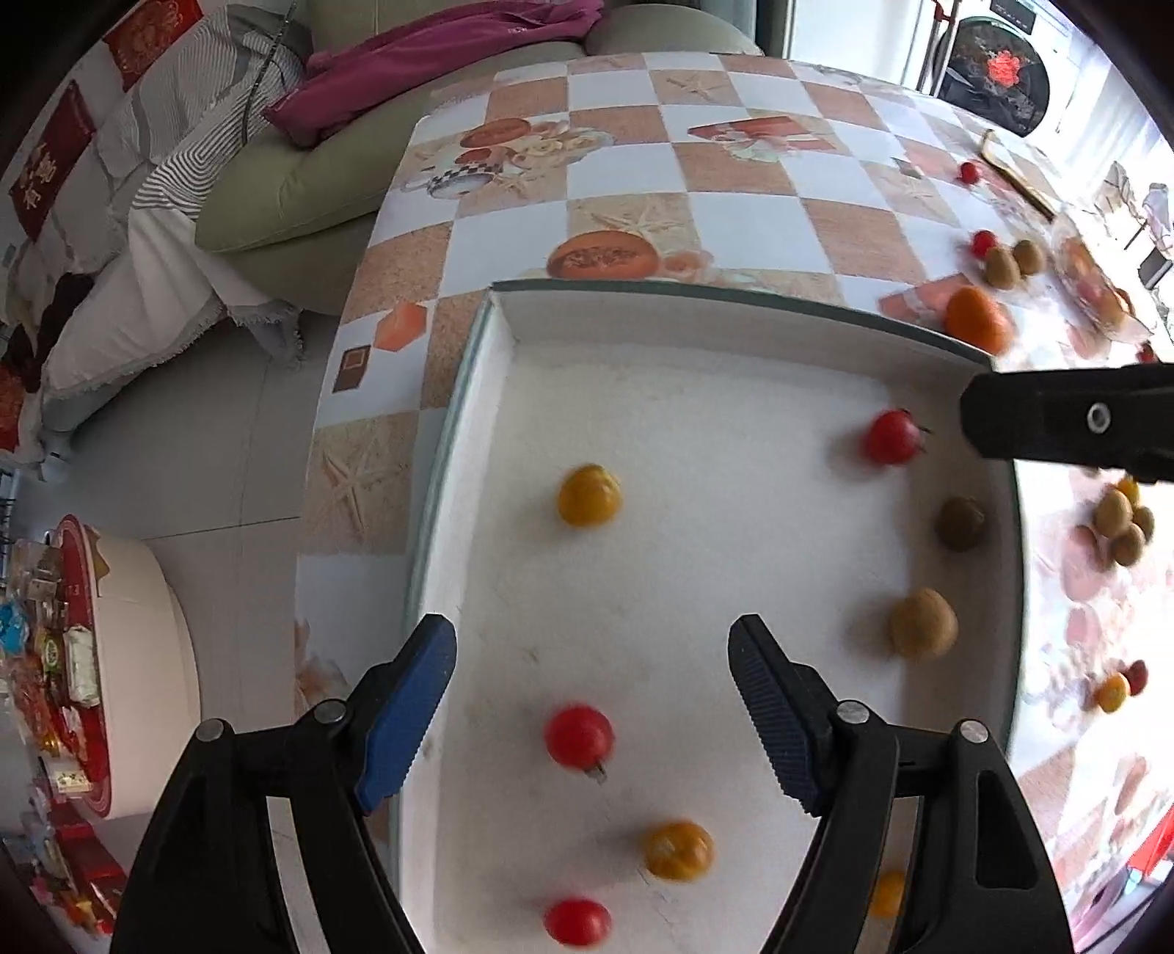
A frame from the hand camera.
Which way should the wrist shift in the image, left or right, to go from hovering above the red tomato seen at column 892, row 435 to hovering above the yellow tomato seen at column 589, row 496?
left
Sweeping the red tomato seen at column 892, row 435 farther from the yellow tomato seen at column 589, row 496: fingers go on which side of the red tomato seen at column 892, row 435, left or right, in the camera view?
left
